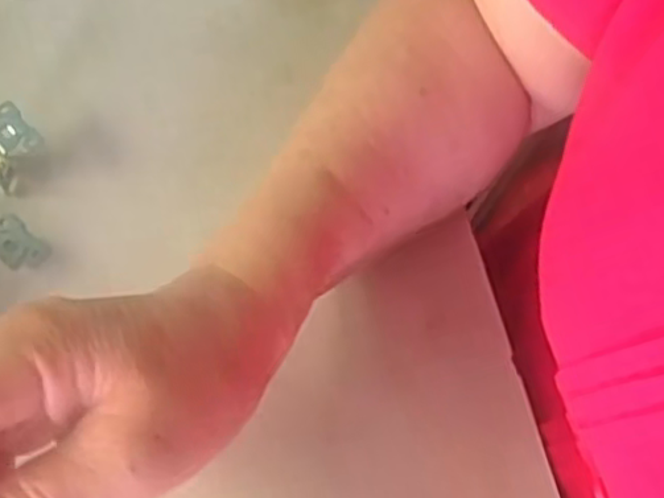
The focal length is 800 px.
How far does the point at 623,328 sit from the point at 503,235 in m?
0.216

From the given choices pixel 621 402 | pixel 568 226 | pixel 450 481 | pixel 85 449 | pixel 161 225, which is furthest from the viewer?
pixel 161 225

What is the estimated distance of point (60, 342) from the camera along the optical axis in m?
0.224

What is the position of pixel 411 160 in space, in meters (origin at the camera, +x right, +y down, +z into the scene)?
(0.032, -0.037, 0.333)

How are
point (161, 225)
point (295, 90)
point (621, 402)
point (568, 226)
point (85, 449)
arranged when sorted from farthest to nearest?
point (295, 90), point (161, 225), point (568, 226), point (621, 402), point (85, 449)

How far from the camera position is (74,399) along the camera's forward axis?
22.6 cm

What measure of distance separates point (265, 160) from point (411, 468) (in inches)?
6.61

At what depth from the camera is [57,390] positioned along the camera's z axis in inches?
8.72

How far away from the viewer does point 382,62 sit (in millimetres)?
344

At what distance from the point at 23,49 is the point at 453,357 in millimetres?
281

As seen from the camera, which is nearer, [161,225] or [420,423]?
[420,423]

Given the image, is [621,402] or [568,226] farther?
[568,226]

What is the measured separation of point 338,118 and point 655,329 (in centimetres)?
15.1

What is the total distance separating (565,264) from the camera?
0.268m

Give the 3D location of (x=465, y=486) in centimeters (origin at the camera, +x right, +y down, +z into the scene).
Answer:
(5.4, 9.8, 34.2)

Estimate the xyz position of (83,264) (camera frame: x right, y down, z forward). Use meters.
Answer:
(-0.121, 0.008, 0.378)

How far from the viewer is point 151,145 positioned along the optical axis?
0.406m

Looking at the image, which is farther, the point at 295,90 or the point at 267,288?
the point at 295,90

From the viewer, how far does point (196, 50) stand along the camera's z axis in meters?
0.433

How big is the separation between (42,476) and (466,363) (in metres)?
0.204

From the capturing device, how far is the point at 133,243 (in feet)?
1.266

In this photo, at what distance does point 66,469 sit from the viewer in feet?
0.712
